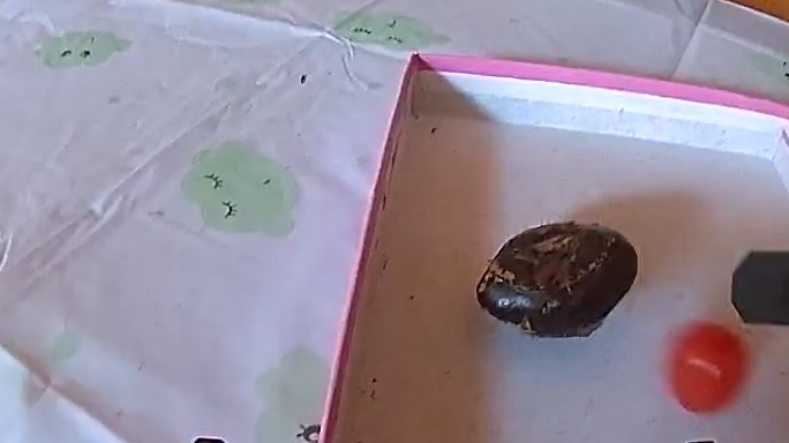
Question: Which way, leftward or rightward in the camera's view, must the tomato at (704,351) be slid to knock into the dark wrinkled fruit at (557,278)?
A. rightward B. leftward
Answer: B

Question: Which way should I push the dark wrinkled fruit at (557,278) to get it farther from the tomato at (704,351): right or left, from the camera's view?
A. right B. left
Answer: B

Question: If y grows downward from the top of the photo, does the tomato at (704,351) have a smaller y than the dark wrinkled fruit at (557,278)?
A. yes B. no
Answer: B

